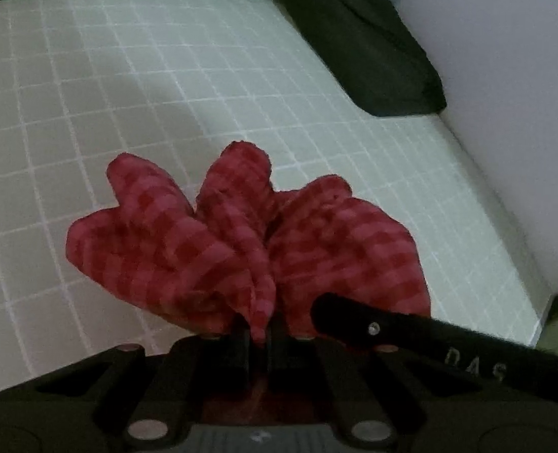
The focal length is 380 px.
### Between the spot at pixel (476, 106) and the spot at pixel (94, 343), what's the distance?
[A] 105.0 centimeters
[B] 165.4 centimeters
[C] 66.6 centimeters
[C]

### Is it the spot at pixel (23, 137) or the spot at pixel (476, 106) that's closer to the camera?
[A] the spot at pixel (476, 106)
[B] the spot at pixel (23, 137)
[B]

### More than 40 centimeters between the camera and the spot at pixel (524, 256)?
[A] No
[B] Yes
[B]

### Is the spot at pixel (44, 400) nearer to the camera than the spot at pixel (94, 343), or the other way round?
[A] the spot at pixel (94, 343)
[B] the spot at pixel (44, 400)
[B]

